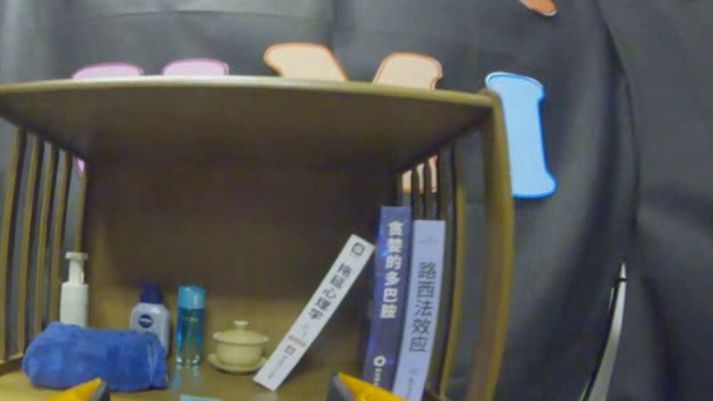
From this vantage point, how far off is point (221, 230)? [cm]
I'd estimate 66.4 cm.
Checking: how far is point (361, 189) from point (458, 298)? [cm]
Looks like 31.3 cm.
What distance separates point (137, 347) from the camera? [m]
Around 0.420 m.
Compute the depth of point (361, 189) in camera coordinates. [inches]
Roughly 28.6 in from the viewpoint.
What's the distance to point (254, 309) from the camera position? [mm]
651 mm.
